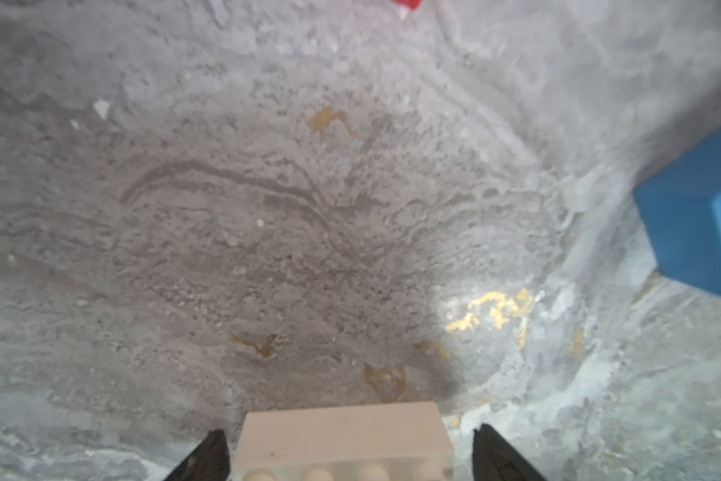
the white lego brick at pixel (x=343, y=458) distance to camera: 0.08 m
